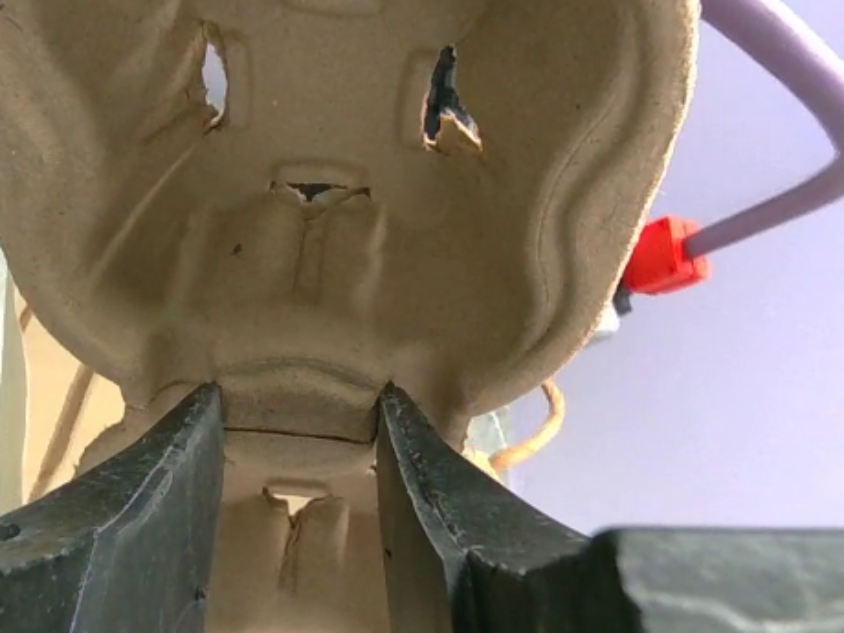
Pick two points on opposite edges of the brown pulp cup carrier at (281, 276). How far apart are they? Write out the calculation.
Actual size: about 9.7 cm
Endpoints: (13, 276), (619, 276)
Size in pixels = 619 - 13 = 606 px
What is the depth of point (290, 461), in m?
0.14
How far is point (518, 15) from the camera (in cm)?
10.5
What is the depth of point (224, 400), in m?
0.14
